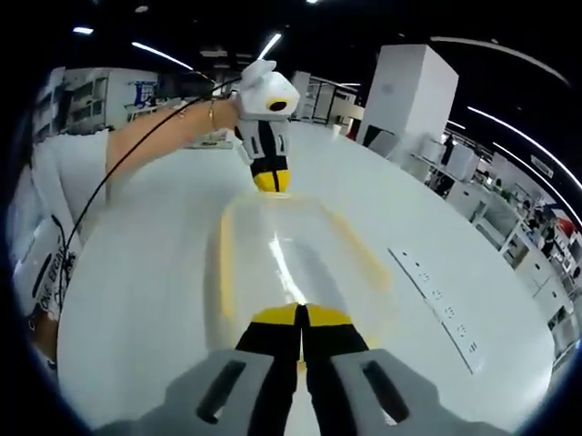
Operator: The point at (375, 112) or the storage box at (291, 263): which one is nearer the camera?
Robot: The storage box at (291, 263)
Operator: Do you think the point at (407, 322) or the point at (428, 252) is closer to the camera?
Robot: The point at (407, 322)
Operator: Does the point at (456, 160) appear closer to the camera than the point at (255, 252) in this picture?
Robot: No
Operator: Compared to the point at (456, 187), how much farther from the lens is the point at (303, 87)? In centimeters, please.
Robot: 339.8 cm
